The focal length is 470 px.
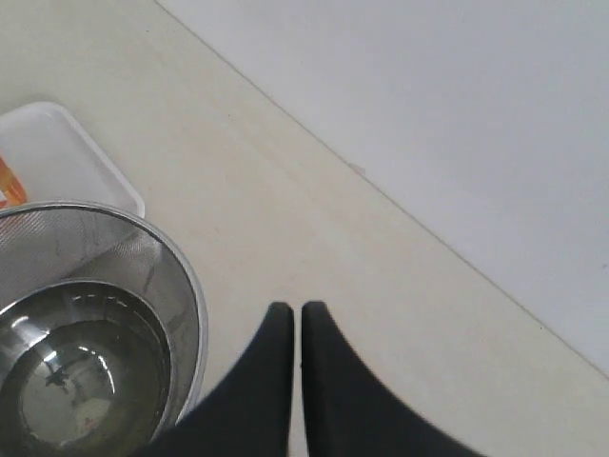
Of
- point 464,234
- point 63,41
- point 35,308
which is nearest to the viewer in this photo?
point 35,308

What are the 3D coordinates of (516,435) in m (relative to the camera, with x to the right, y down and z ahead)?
(0.165, 0.177, 0.367)

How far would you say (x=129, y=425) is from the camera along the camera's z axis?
1.022 ft

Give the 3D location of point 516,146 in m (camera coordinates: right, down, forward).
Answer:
(0.154, -0.044, 0.340)

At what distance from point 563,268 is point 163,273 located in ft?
1.007

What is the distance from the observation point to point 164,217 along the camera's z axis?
437 mm

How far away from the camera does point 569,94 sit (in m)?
0.292

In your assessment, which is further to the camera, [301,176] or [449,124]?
[301,176]

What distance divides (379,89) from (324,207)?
0.413 feet

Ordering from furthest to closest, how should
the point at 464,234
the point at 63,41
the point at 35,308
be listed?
the point at 63,41
the point at 464,234
the point at 35,308

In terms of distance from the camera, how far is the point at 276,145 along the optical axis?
1.647 feet

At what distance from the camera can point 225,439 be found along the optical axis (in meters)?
0.063

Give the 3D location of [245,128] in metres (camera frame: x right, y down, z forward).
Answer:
(-0.063, -0.087, 0.510)

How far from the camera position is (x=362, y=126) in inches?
17.79

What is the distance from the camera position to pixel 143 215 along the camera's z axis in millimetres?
430

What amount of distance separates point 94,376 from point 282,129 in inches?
11.89

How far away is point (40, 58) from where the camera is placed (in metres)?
0.534

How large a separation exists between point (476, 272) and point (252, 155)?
249 millimetres

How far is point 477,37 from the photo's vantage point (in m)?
0.317

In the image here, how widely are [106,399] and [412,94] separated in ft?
1.052

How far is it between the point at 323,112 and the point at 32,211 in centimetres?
27.7

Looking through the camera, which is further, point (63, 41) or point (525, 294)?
point (63, 41)

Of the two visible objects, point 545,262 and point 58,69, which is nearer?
point 545,262
